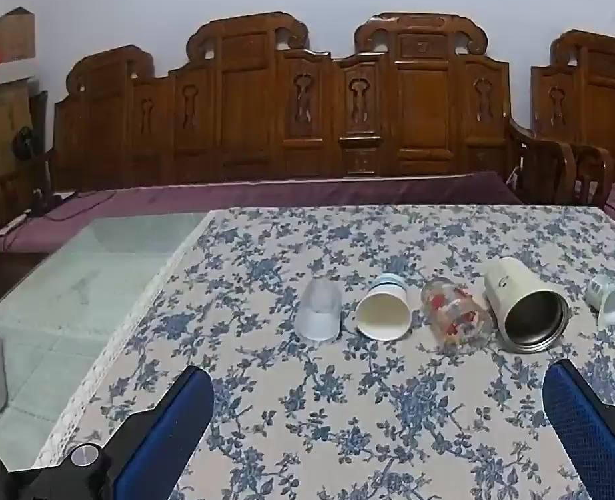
<question>Where in the image can you see a carved wooden bench?</question>
<answer>column 281, row 118</answer>
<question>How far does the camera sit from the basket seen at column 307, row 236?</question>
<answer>not found</answer>
<question>How much distance separates the camera from point column 446, row 65?</question>
<answer>56.1in</answer>
<question>Point to a white paper cup, then give the depth in inches.</question>
<answer>column 384, row 315, 20.1in</answer>
<question>blue-flowered tablecloth visible? Reply YES or NO.</question>
<answer>YES</answer>
<question>Give a pixel on a small white cup, and its distance along the optical axis in inches.</question>
<answer>column 611, row 302, 18.5in</answer>
